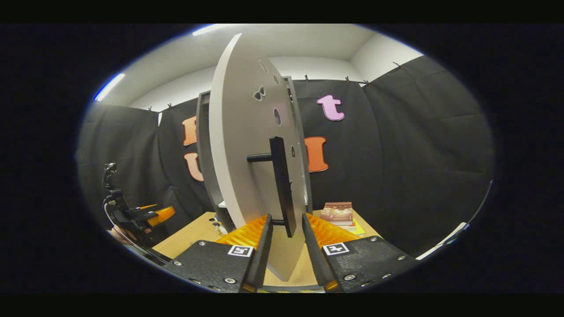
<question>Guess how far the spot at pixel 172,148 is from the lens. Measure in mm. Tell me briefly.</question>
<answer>The estimated depth of the spot at pixel 172,148 from the camera is 1027 mm.</answer>
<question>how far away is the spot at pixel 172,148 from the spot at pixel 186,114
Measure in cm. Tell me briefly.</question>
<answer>The distance from the spot at pixel 186,114 to the spot at pixel 172,148 is 38.2 cm.</answer>
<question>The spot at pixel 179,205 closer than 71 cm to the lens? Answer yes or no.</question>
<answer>No.</answer>
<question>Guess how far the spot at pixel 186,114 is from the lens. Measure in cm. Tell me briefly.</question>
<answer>The spot at pixel 186,114 lies at roughly 101.4 cm from the camera.</answer>
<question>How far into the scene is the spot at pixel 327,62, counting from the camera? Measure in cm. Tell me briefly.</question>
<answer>Measured from the camera, the spot at pixel 327,62 is 153.2 cm away.</answer>
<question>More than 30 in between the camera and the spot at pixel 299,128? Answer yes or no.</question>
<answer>No.</answer>
